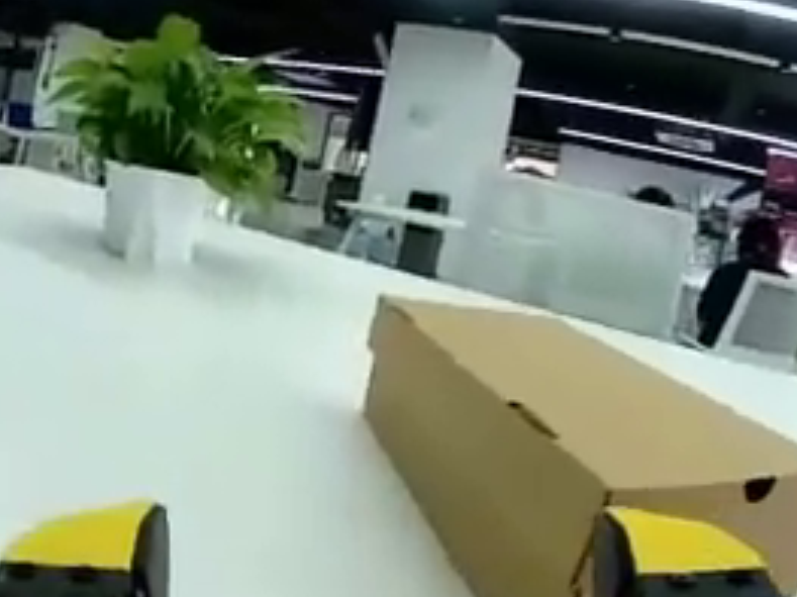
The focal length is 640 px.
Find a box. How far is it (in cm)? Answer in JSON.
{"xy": [513, 422], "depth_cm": 25.2}
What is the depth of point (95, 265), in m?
0.749
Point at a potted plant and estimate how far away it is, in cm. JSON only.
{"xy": [177, 119], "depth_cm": 78.7}
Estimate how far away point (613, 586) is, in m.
0.088
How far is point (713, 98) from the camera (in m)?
4.703
